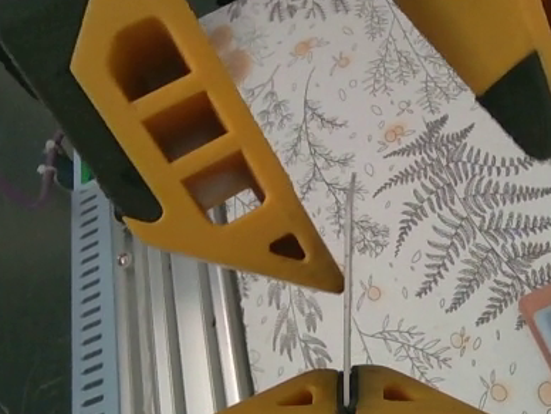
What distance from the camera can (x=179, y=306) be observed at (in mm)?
396

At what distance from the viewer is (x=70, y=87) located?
0.283ft

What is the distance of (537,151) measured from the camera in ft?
0.38

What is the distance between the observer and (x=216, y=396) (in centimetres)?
35.5

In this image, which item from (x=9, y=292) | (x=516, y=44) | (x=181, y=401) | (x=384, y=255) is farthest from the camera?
(x=9, y=292)

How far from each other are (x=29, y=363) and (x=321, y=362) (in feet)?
0.78

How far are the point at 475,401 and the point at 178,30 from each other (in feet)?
0.86

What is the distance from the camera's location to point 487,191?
321 mm

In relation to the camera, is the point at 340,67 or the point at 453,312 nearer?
the point at 453,312

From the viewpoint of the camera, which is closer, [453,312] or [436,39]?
[436,39]

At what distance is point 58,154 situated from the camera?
52.1 centimetres

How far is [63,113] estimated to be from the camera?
0.09 m

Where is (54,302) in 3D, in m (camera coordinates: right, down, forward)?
(-0.168, 0.073, 0.454)

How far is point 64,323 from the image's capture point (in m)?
0.44

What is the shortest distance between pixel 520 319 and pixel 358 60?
21.7 cm

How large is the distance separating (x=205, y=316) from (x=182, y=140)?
29.7 centimetres

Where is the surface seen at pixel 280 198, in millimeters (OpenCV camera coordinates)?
(1, -1, 95)

